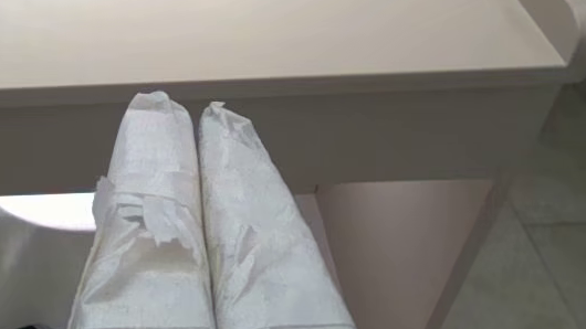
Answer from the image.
Of the spot at pixel (126, 0) and the spot at pixel (544, 317), is the latter farther from the camera? Yes.
Does the spot at pixel (213, 12) fall at a range of less than 20 cm from the camera? No.
Tell me the distance between the camera and the spot at pixel (427, 63). Around 45.1 cm.
Please tell me the depth of the spot at pixel (560, 321) as seen from the camera. Around 142.1 cm.
